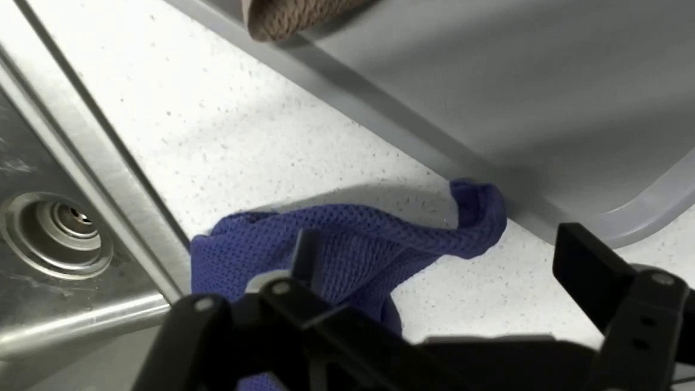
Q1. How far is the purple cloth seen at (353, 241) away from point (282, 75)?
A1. Close to 10.7 centimetres.

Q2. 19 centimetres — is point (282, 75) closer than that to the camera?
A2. no

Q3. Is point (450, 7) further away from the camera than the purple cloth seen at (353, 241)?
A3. no

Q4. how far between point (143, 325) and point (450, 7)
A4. They're about 47.1 centimetres apart.

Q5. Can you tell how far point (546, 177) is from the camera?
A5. Around 28.0 centimetres.

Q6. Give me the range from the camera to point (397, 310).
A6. Depth: 34.7 centimetres.

